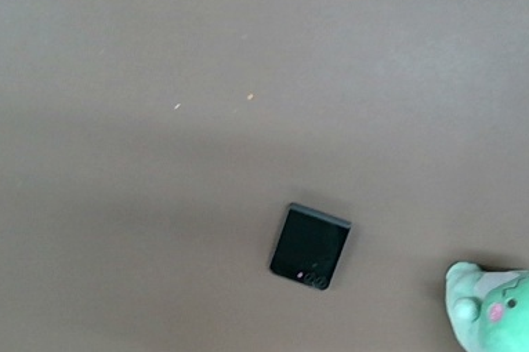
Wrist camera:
the small black glossy phone depth value	0.595m
the small black glossy phone width estimate	0.069m
